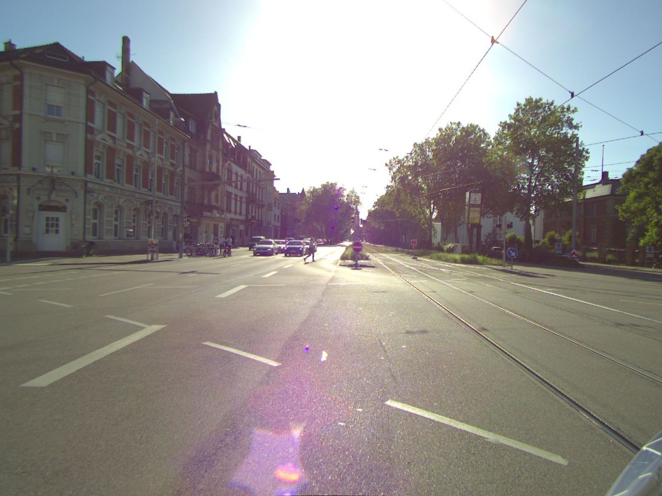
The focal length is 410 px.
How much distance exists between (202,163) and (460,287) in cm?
3873

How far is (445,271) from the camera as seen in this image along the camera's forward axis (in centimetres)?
2005

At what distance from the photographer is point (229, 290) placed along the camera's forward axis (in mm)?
10915

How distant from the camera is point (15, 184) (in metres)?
24.6

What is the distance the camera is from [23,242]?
24262 mm

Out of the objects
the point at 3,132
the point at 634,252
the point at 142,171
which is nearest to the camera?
the point at 3,132

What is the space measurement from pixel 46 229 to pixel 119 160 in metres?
7.53

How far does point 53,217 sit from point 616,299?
29.0 m

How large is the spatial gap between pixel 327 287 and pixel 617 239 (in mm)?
63295

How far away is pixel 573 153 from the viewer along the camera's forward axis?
45165 mm

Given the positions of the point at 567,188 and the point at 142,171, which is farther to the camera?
the point at 567,188

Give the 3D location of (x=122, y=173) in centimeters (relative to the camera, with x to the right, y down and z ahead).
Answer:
(-1573, -537, 3071)

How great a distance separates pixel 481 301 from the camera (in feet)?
34.0

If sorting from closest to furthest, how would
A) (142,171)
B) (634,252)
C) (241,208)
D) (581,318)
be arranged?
(581,318) < (142,171) < (634,252) < (241,208)

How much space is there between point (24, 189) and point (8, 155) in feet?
9.07

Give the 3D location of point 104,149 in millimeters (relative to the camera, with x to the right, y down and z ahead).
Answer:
(-15698, -6558, 28165)

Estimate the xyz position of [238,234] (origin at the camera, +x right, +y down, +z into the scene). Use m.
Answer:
(-14.15, -1.96, 62.95)

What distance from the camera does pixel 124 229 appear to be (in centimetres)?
3094

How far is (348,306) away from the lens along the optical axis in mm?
8890

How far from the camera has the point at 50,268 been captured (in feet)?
57.3

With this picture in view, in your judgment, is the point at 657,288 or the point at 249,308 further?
the point at 657,288

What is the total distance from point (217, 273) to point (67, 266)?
750 cm

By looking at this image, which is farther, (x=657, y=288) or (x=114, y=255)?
(x=114, y=255)
